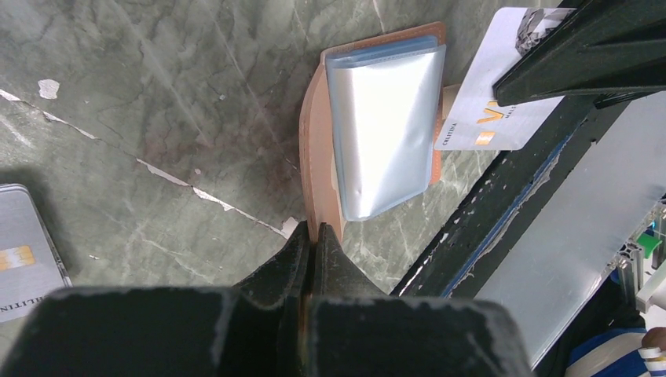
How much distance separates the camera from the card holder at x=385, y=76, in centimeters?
Looks like 16.7 cm.

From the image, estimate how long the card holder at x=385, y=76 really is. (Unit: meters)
I make the card holder at x=385, y=76 about 0.094 m.

